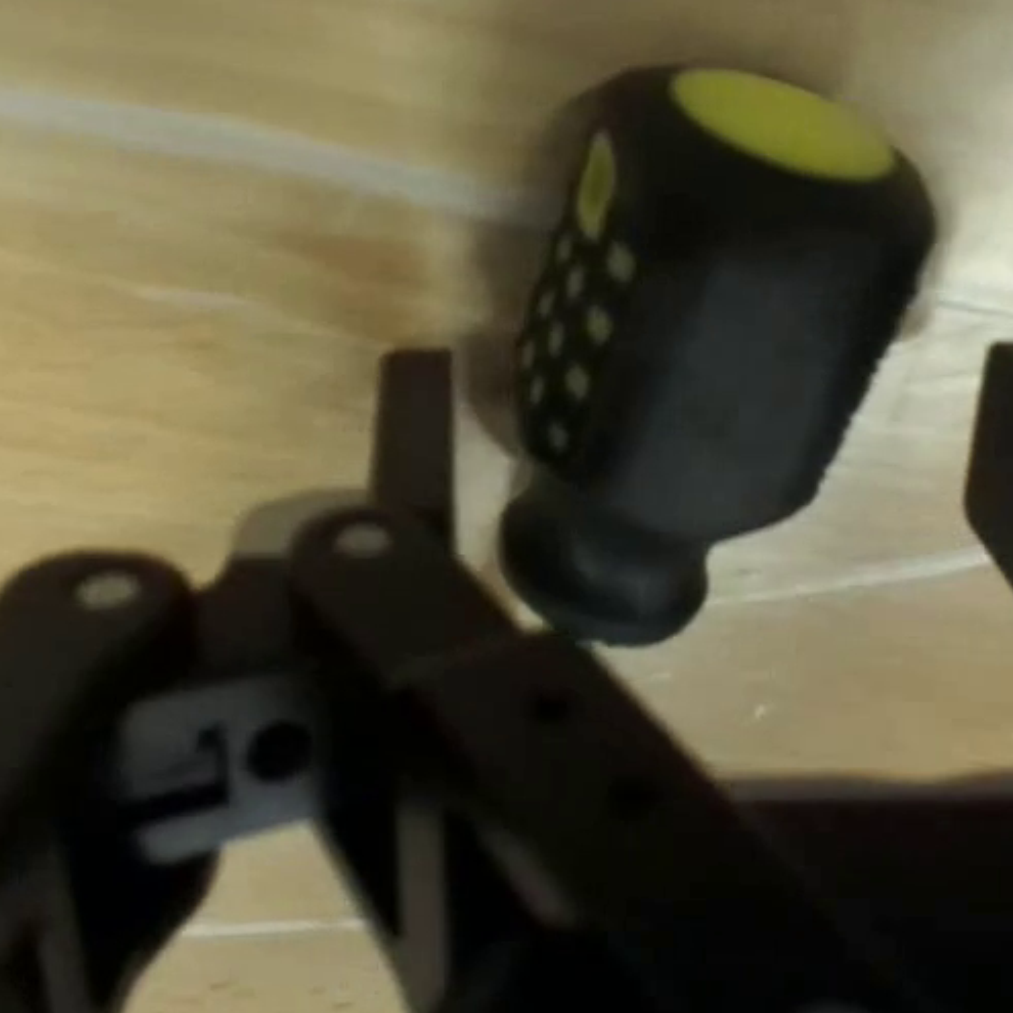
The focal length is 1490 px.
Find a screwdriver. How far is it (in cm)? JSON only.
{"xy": [725, 330], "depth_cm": 13.2}
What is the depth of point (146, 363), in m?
0.159
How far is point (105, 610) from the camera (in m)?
0.114
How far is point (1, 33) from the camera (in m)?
0.136
